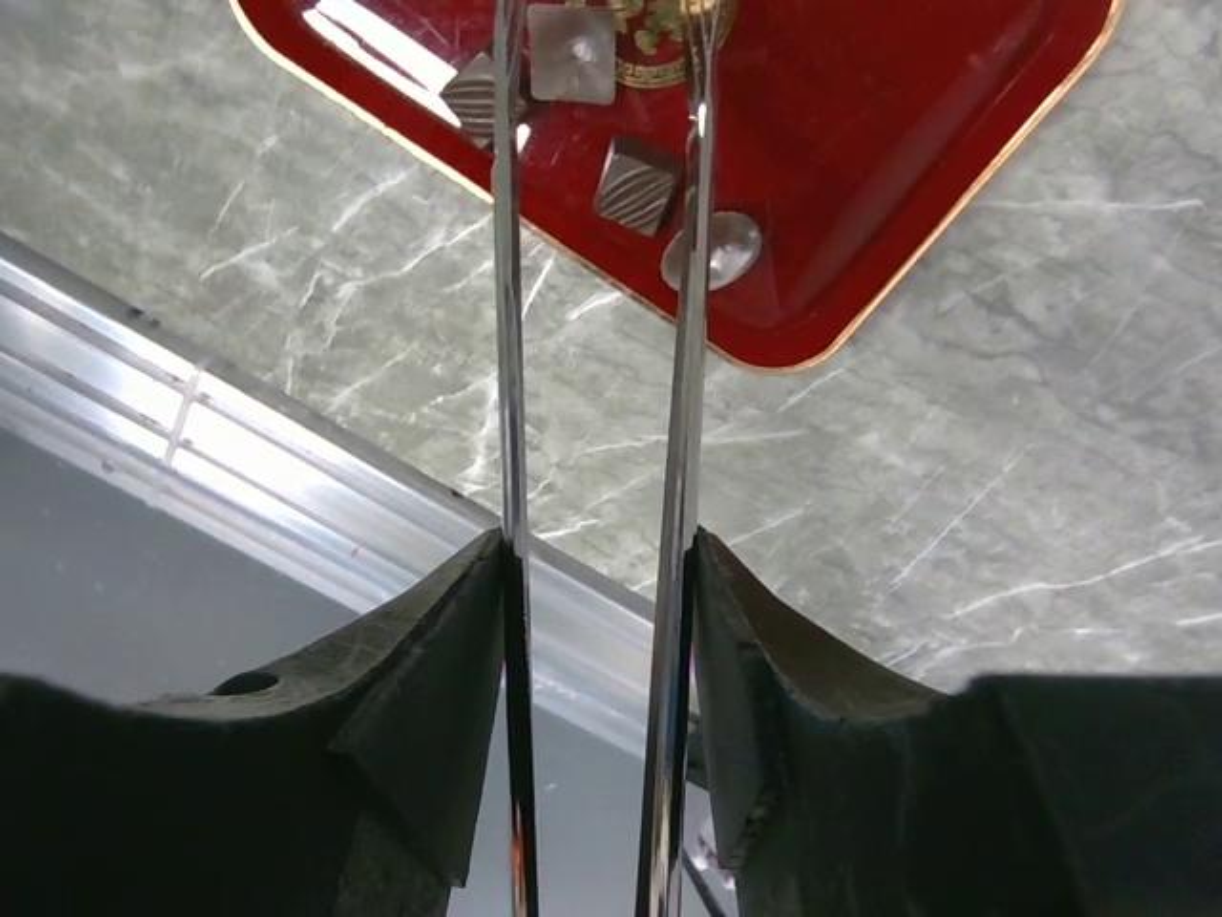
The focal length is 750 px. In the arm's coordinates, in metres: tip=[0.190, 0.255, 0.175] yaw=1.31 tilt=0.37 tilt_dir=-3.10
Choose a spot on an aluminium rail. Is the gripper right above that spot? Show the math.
Aluminium rail: pixel (230, 440)
Spot straight below the gripper: (661, 309)
Gap right in the picture ≈ -0.200 m
Gap up in the picture ≈ -0.075 m
Picture right, in the arm's axes = (cos(yaw), sin(yaw)) = (cos(1.31), sin(1.31)) = (0.258, 0.966)
Picture up, in the arm's axes = (-sin(yaw), cos(yaw)) = (-0.966, 0.258)
Move = gap right × picture right + gap up × picture up = -0.200 × (0.258, 0.966) + (-0.075) × (-0.966, 0.258) = (0.021, -0.213) m
Target = tip + move = (0.190, 0.255) + (0.021, -0.213) = (0.211, 0.042) m
Distance to move = √(0.021² + (-0.213)²) = 0.214 m
Lined up (within 0.02 m)? 0.214 ≥ 0.02, so no
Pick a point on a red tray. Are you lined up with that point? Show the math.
Red tray: pixel (898, 153)
Spot straight below the gripper: (661, 309)
Gap right in the picture ≈ 0.079 m
Gap up in the picture ≈ 0.052 m
Picture right, in the arm's axes = (cos(yaw), sin(yaw)) = (cos(1.31), sin(1.31)) = (0.258, 0.966)
Picture up, in the arm's axes = (-sin(yaw), cos(yaw)) = (-0.966, 0.258)
Move = gap right × picture right + gap up × picture up = 0.079 × (0.258, 0.966) + 0.052 × (-0.966, 0.258) = (-0.030, 0.090) m
Target = tip + move = (0.190, 0.255) + (-0.030, 0.090) = (0.160, 0.345) m
Distance to move = √((-0.030)² + 0.090²) = 0.095 m
Lined up (within 0.02 m)? 0.095 ≥ 0.02, so no
